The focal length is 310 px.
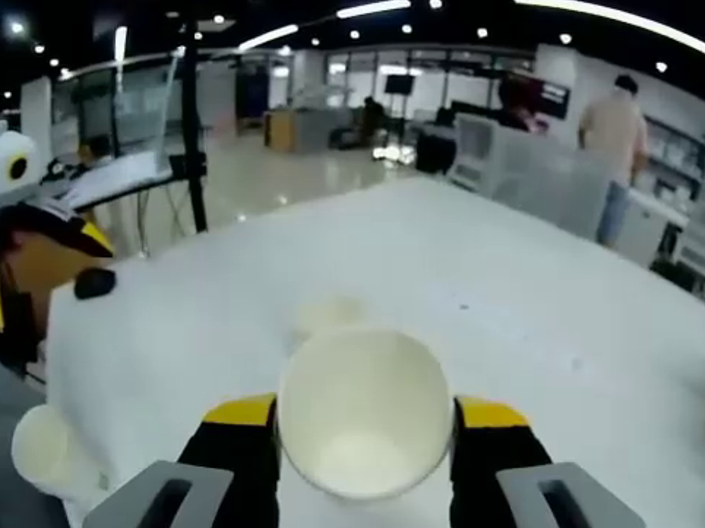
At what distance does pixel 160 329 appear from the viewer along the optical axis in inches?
14.60

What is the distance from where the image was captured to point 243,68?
4.939 m

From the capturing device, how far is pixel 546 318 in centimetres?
43.9

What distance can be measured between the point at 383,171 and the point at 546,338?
4122mm

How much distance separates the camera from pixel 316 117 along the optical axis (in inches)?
191.03

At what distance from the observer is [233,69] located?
15.993 ft

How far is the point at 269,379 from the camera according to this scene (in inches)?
12.83

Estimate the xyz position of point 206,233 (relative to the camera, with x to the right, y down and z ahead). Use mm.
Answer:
(-324, -68, 638)

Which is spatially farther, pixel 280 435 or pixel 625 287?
pixel 625 287

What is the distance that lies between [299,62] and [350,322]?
258.32 inches

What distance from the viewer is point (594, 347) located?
1.220 feet

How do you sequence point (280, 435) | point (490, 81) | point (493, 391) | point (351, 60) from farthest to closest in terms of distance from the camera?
point (351, 60)
point (490, 81)
point (493, 391)
point (280, 435)

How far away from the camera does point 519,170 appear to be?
35.00 inches

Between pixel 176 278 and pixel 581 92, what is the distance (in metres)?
5.151

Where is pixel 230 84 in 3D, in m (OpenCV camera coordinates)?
(-2.414, -3.509, 5.018)

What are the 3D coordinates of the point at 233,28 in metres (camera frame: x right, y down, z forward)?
(-2.274, -4.400, 4.273)

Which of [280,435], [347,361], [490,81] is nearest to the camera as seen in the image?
[280,435]

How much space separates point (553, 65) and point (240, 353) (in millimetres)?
5310

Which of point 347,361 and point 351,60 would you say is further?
point 351,60

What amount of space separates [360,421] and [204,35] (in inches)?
264.21

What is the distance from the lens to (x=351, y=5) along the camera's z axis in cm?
365.5

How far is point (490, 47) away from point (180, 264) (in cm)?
569.5

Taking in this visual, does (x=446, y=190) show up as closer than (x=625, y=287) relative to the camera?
No
